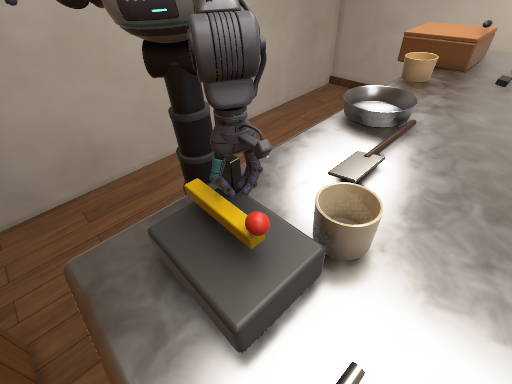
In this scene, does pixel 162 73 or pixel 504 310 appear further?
pixel 162 73

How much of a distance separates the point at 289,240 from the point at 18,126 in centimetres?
182.6

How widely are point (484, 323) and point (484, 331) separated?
0.010m

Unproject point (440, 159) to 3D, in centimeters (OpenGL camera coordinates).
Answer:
(38.2, 6.7, -56.6)

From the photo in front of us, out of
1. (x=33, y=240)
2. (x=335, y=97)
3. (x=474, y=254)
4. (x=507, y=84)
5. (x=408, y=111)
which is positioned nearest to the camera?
(x=474, y=254)

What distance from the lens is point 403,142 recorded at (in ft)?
2.046

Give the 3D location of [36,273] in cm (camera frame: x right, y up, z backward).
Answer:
(-114.0, -42.3, -141.9)

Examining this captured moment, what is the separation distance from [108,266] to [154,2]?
0.468 meters

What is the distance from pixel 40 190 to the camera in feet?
5.629

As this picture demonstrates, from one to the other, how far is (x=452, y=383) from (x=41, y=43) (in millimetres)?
1987

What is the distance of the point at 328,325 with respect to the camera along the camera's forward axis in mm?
323

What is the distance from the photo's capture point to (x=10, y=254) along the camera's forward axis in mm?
1527

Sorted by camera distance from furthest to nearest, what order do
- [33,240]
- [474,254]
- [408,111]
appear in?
1. [33,240]
2. [408,111]
3. [474,254]

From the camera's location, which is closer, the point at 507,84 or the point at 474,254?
the point at 474,254

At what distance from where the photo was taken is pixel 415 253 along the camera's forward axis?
15.50 inches

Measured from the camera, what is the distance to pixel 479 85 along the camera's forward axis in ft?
2.800

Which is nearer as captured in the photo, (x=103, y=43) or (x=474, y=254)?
(x=474, y=254)

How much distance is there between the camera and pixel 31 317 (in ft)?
4.057

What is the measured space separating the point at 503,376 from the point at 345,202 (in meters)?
0.252

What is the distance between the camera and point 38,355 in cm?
111.1

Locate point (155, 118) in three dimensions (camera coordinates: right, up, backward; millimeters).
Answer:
(-743, 543, -2020)

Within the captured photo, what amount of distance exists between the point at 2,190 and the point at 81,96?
0.706 m

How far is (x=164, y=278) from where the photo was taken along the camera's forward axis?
38.5 centimetres
